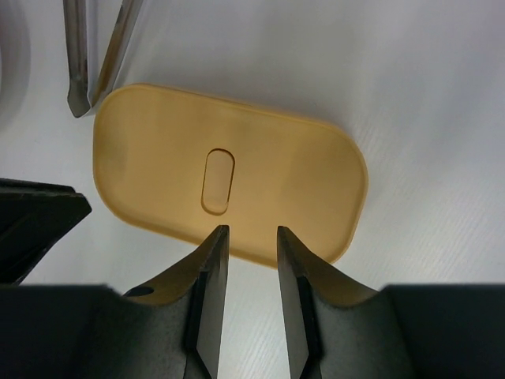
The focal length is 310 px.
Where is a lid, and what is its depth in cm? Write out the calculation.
Pixel: (188, 163)
Edges: (94, 147), (360, 208)
Size in pixels = √((360 − 94)² + (208 − 147)²) = 273 px
True size ≈ 18.6 cm
Depth = focal length × true size / size in pixels = 310 × 18.6 / 273 = 21.1 cm
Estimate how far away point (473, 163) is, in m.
0.214
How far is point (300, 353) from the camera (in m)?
0.078
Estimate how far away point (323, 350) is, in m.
0.060
